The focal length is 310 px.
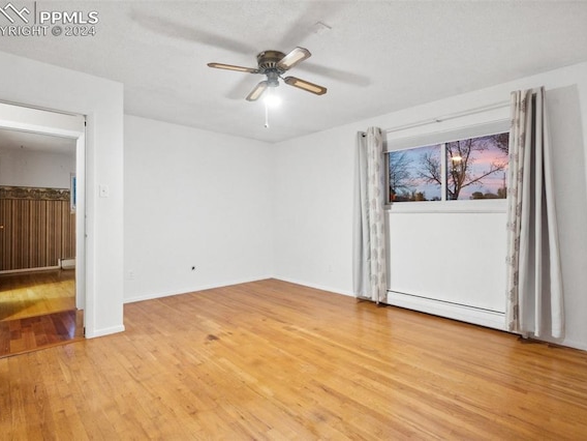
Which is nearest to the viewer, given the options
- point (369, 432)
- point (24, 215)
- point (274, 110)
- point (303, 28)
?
point (369, 432)

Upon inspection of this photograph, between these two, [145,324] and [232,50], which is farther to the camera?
[145,324]

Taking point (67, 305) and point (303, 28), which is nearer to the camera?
point (303, 28)

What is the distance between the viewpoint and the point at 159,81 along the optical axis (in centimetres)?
323

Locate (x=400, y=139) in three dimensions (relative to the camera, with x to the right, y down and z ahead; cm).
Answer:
(144, -109, 419)

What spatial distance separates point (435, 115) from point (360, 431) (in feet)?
11.4

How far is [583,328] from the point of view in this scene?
2756 mm

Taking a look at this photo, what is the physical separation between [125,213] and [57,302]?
5.10 ft

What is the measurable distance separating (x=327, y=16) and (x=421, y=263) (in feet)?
9.95

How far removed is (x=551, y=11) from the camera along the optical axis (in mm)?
2080

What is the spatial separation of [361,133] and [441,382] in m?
3.24

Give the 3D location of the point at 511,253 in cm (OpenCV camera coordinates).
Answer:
(213, 32, 302)

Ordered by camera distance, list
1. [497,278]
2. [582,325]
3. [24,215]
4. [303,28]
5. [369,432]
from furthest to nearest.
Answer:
1. [24,215]
2. [497,278]
3. [582,325]
4. [303,28]
5. [369,432]

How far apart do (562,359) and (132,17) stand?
423 centimetres

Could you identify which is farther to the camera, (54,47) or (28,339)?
(28,339)

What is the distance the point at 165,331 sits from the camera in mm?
3313

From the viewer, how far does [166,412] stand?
195cm

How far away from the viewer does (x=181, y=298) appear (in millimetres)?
4613

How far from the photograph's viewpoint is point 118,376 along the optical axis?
241 cm

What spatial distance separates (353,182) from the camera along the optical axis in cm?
460

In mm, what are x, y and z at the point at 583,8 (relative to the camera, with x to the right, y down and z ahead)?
(1930, -1406, 2050)

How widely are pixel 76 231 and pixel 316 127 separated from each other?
11.8 ft

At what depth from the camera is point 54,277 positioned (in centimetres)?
620
